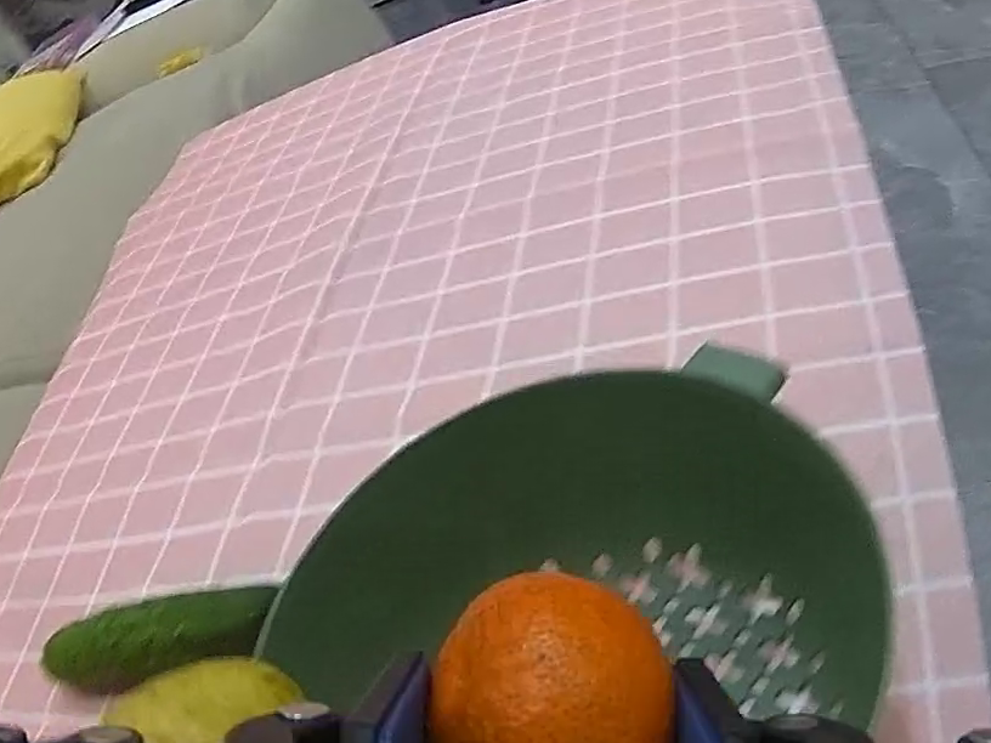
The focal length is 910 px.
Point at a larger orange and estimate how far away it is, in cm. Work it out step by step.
Position in the image: (554, 678)
Edge pixels: (429, 707), (673, 707)
Size in pixels = 673 - 429 = 244 px
Actual size ≈ 3.5 cm
Depth = focal length × actual size / size in pixels = 910 × 3.5 / 244 = 13.1 cm
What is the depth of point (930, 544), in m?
0.311
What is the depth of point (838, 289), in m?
0.411
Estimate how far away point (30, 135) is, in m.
1.104
